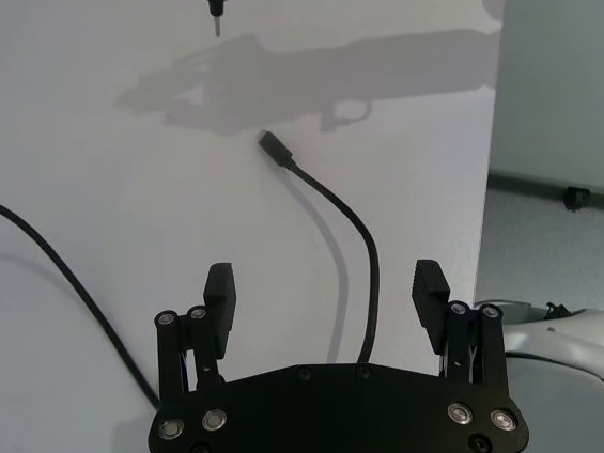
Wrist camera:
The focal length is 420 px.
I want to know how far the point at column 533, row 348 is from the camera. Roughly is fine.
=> It's 59 centimetres away.
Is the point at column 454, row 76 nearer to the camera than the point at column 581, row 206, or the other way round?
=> Going with the point at column 454, row 76.
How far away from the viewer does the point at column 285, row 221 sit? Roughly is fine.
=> Maybe 33 centimetres.
